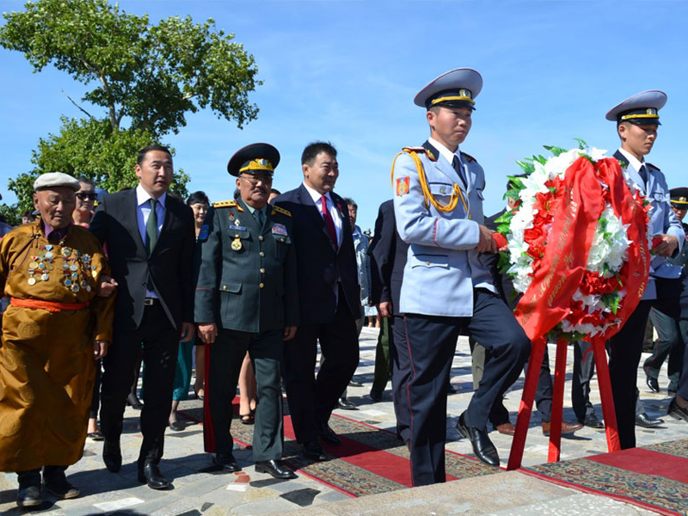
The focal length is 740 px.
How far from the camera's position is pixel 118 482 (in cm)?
476

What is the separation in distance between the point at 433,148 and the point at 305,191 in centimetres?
196

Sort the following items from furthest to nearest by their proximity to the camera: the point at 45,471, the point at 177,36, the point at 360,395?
the point at 177,36 > the point at 360,395 > the point at 45,471

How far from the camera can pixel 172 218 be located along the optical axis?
505cm

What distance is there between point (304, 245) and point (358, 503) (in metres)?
3.06

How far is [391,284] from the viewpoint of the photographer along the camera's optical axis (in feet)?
16.9

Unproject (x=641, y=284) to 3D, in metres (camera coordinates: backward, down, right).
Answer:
(-4.34, 0.15, 1.75)

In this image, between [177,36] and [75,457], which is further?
[177,36]

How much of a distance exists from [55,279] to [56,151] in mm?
29013

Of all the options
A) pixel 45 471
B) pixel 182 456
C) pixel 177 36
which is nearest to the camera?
pixel 45 471

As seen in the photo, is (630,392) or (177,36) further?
(177,36)

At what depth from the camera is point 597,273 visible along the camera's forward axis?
413 centimetres

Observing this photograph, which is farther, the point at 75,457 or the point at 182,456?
the point at 182,456

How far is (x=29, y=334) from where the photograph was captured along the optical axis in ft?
14.2

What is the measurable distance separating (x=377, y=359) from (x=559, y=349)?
380 centimetres

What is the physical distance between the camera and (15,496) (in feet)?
14.5

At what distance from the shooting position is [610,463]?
361cm

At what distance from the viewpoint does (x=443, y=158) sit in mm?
4339

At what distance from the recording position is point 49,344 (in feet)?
14.5

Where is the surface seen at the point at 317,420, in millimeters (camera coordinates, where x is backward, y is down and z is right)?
(-5989, 1314, -211)

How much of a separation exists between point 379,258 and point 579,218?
2.16 metres

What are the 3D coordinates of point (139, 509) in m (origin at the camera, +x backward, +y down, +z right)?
(-4.14, 1.40, -1.13)

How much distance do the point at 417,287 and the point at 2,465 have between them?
2.56 m
